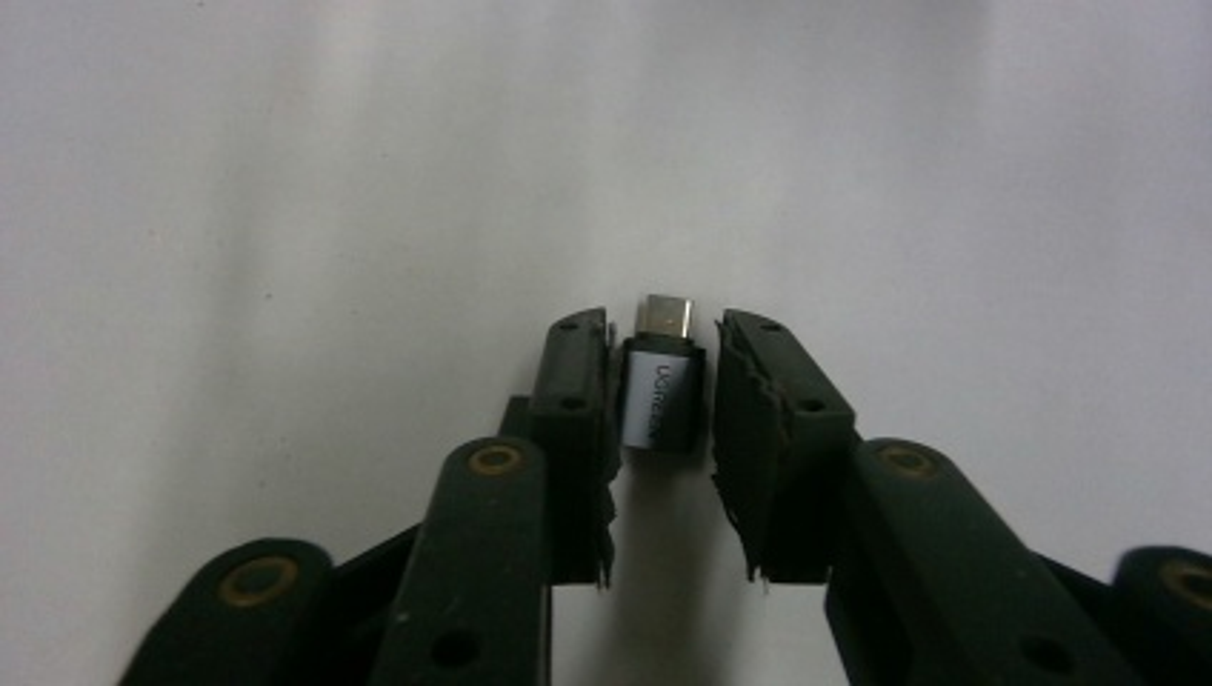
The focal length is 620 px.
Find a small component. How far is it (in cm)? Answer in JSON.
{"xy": [661, 355], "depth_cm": 9.3}
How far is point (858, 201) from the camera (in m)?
0.115
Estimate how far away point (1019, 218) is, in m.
0.115
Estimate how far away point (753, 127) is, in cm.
11.7
